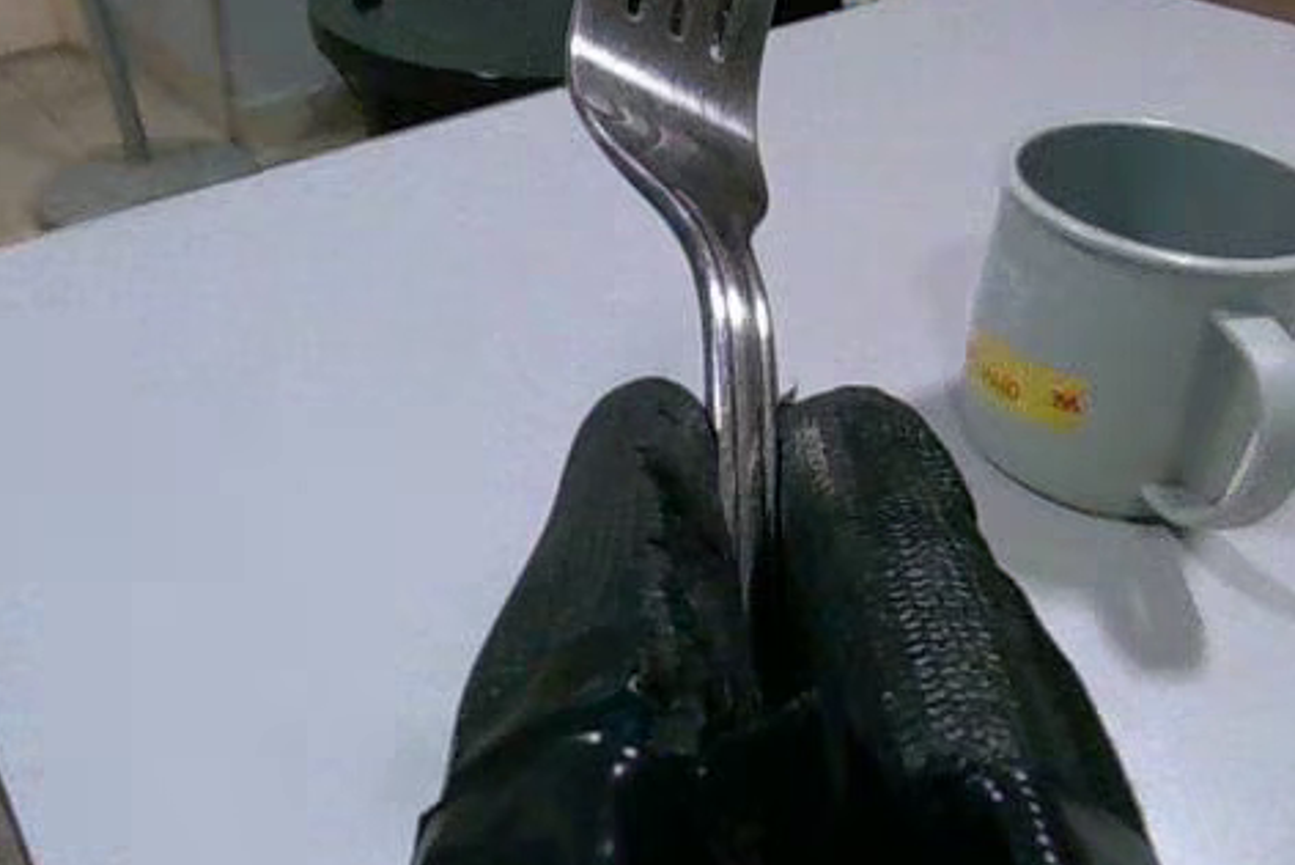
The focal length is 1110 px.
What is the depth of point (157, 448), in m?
0.330
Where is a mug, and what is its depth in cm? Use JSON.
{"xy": [1139, 322], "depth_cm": 26.7}
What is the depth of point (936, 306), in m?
0.392
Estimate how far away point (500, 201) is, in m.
0.454
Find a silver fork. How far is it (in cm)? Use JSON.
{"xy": [709, 59], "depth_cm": 12.5}
